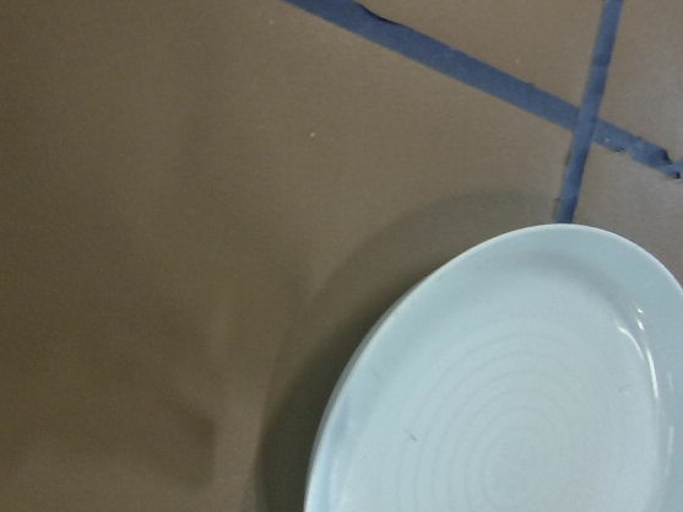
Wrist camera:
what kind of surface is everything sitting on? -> a plain brown surface with blue tape strips
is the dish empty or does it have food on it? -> it's empty
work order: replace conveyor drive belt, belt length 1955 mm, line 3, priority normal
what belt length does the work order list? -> 1955 mm
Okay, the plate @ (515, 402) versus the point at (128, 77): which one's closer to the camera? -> point at (128, 77)
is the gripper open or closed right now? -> can't tell, since no gripper fingers are visible in the photo.
